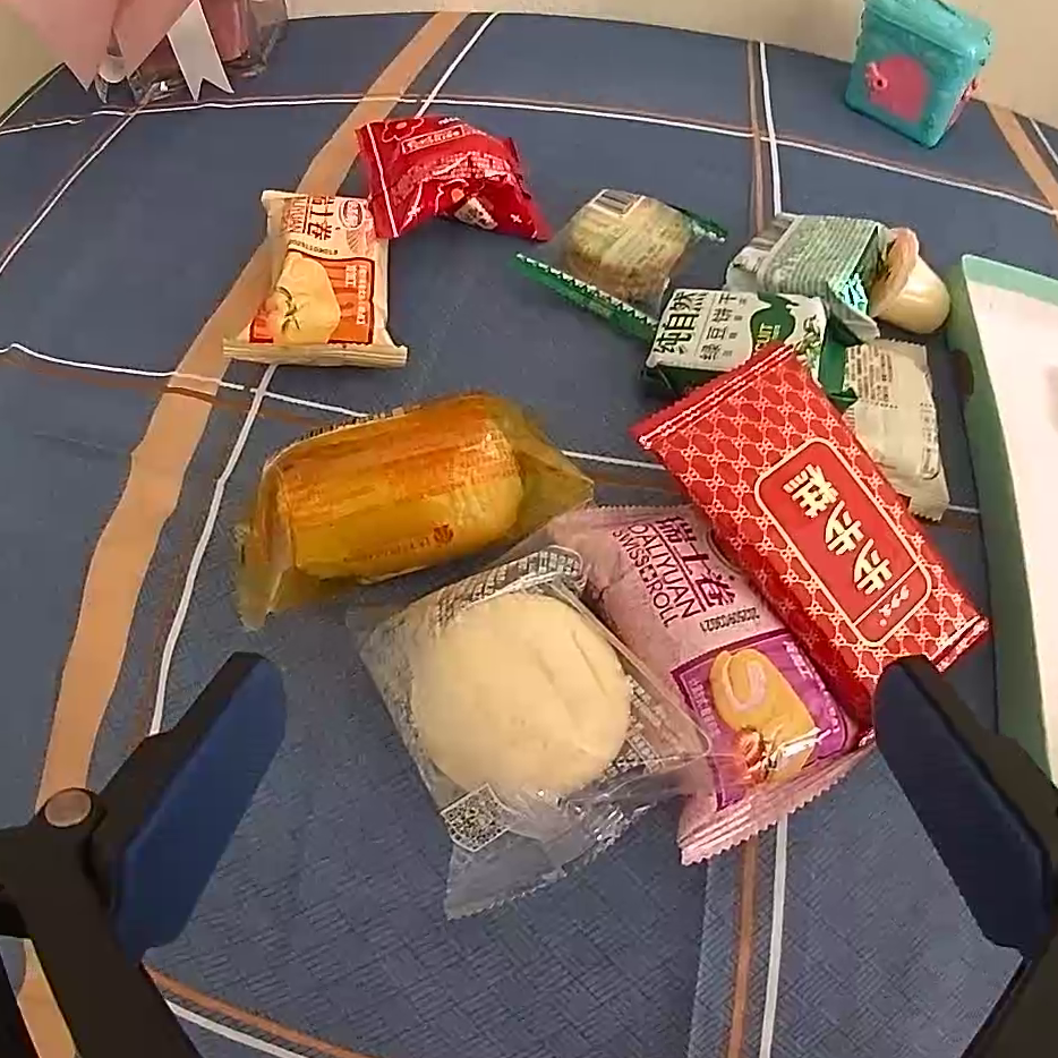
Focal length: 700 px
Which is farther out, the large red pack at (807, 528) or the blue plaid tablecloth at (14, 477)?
The blue plaid tablecloth.
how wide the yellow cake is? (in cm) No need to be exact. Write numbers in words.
Five centimetres.
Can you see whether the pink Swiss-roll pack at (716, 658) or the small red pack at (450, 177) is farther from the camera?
The small red pack.
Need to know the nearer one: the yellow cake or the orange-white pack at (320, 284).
The yellow cake.
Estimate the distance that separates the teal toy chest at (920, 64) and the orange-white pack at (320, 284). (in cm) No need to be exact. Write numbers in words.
Thirty-six centimetres.
